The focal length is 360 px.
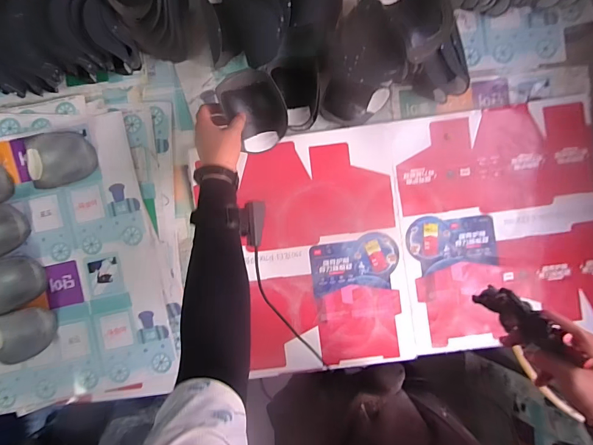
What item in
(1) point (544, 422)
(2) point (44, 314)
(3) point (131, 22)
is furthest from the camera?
(1) point (544, 422)

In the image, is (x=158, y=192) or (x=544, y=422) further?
(x=544, y=422)

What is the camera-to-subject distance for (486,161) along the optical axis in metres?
0.764

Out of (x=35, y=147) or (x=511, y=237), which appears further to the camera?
(x=511, y=237)

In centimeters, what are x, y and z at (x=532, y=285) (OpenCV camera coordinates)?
(47.9, 12.9, 78.1)

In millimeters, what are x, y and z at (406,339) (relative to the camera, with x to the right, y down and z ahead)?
(220, 236, 753)

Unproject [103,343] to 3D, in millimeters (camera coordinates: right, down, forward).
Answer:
(-393, 245, 713)

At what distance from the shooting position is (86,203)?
709 mm

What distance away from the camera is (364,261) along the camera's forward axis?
0.744 metres

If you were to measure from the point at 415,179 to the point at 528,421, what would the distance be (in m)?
1.206

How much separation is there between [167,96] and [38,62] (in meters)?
0.227

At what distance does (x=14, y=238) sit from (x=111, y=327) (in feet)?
0.873

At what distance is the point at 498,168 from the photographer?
771mm

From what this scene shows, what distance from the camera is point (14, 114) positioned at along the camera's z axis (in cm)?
69.0

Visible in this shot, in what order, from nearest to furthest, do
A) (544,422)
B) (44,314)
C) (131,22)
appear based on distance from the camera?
(131,22), (44,314), (544,422)

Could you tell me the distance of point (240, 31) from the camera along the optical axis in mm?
685

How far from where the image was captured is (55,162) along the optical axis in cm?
68.4

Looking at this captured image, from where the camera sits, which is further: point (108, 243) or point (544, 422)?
point (544, 422)

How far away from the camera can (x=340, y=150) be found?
733mm

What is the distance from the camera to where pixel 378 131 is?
738 millimetres

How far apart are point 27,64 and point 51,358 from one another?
0.568m

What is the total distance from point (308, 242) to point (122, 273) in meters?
0.384

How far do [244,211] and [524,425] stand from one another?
1470mm
